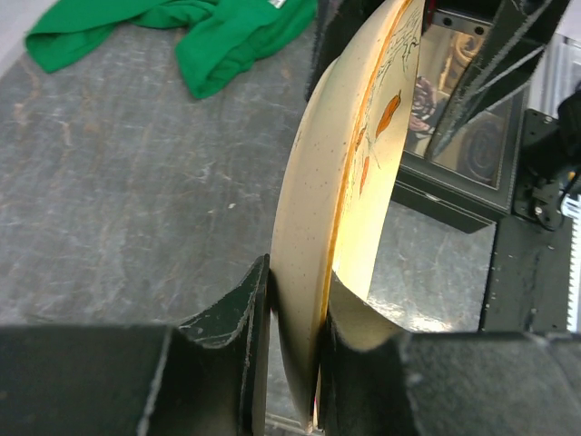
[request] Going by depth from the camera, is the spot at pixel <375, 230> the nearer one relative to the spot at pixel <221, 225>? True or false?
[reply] true
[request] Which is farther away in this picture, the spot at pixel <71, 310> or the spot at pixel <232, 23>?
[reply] spot at pixel <232, 23>
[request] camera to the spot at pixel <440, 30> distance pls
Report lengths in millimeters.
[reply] 524
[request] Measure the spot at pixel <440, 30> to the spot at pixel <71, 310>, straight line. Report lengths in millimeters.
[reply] 615
